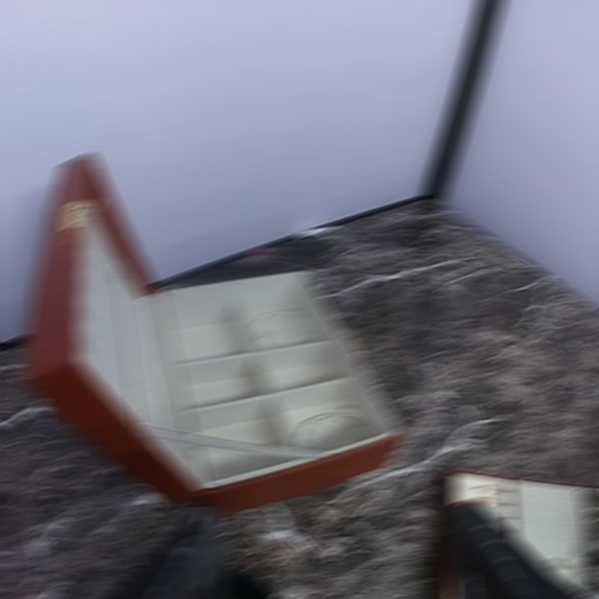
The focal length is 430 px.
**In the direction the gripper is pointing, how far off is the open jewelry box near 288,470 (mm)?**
168 mm

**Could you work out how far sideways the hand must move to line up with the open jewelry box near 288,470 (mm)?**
left: 33 mm

